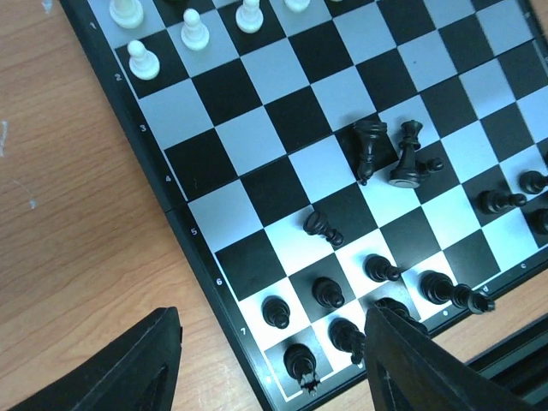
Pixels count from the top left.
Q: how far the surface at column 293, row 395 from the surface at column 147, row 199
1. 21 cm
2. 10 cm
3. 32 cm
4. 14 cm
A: 4
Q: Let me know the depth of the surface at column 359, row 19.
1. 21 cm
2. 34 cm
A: 1
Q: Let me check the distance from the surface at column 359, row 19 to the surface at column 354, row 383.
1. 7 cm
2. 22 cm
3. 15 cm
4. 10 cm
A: 2
